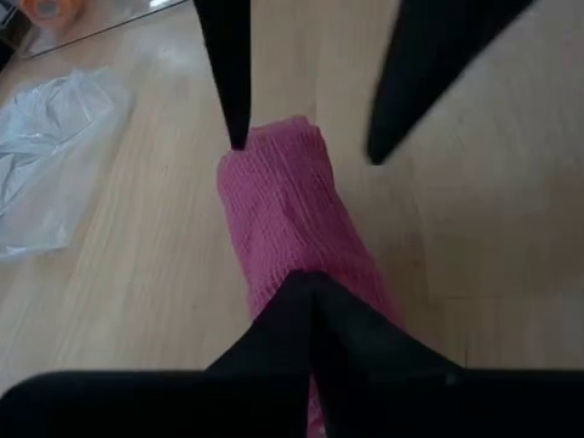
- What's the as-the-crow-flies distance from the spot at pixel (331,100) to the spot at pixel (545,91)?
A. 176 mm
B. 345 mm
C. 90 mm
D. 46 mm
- C
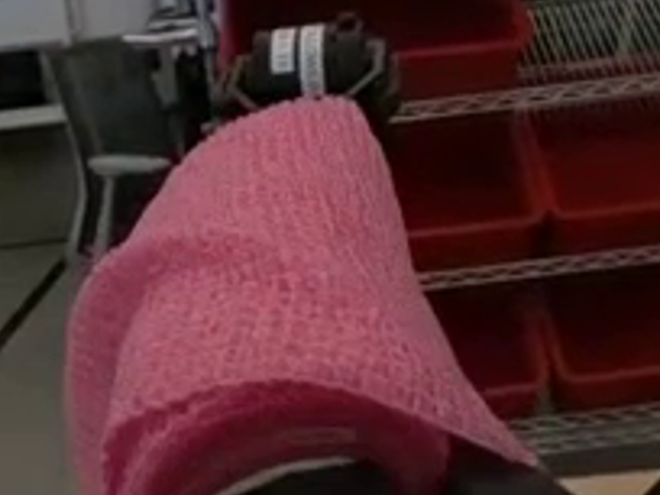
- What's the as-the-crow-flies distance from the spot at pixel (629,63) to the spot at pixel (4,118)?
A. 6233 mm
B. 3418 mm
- B
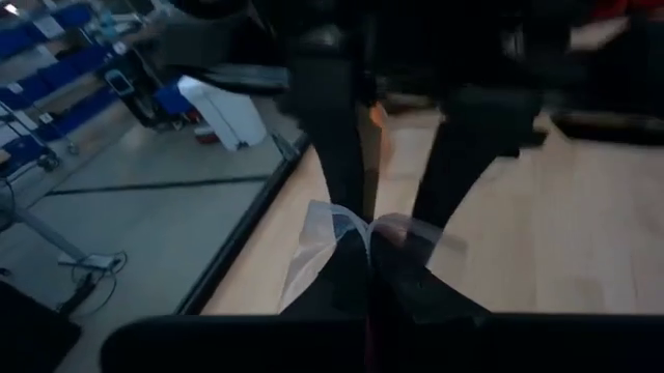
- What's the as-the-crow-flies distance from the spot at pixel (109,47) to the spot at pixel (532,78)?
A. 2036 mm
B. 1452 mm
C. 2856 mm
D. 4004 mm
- D
